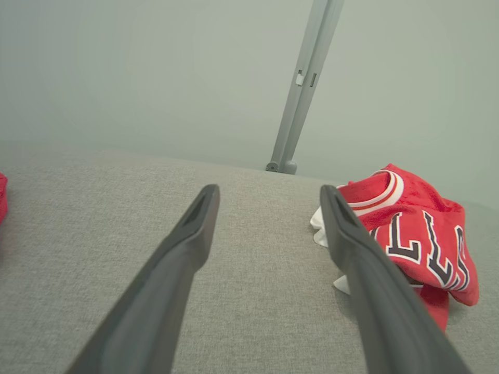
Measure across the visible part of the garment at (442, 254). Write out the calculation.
Physical size ~ 15.3 cm
Edge pixels: (379, 170), (477, 301)
Size in the image = sqrt((477 - 379)**2 + (301 - 170)**2) = 164 px
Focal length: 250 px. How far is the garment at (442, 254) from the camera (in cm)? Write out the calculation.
Depth = focal length * physical size / size in the image = 250 * 15.3 / 164 = 23.3 cm
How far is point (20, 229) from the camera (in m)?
0.229
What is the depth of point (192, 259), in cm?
7.9
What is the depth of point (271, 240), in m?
0.290
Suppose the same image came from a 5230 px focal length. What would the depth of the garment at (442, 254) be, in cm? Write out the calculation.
Depth = focal length * physical size / size in the image = 5230 * 15.3 / 164 = 487.9 cm
